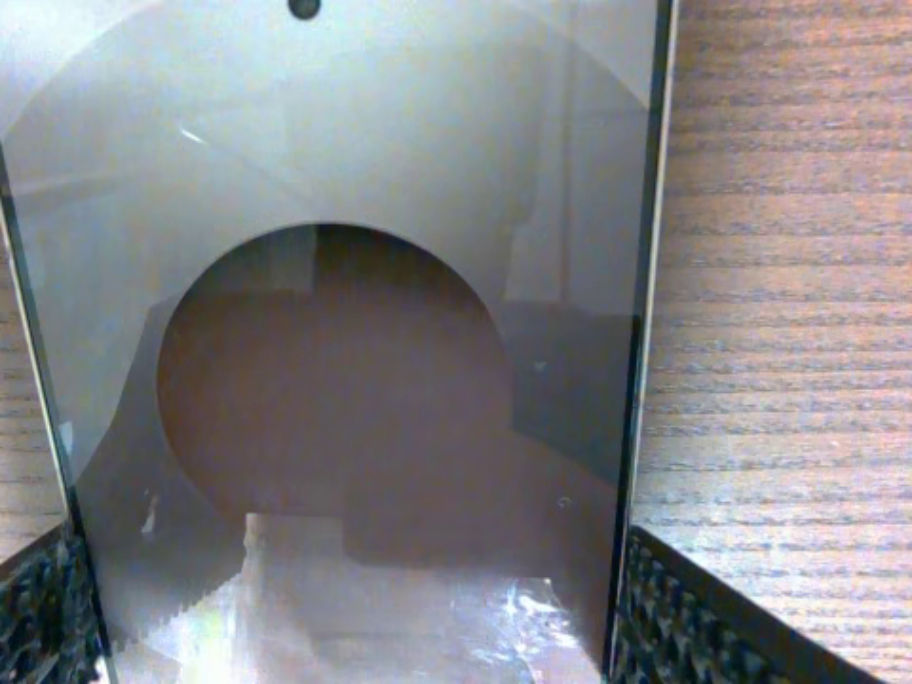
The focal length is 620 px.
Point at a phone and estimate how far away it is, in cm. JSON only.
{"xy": [329, 189], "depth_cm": 7.1}
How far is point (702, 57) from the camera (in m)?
0.075
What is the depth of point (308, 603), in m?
0.087
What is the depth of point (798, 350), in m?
0.086
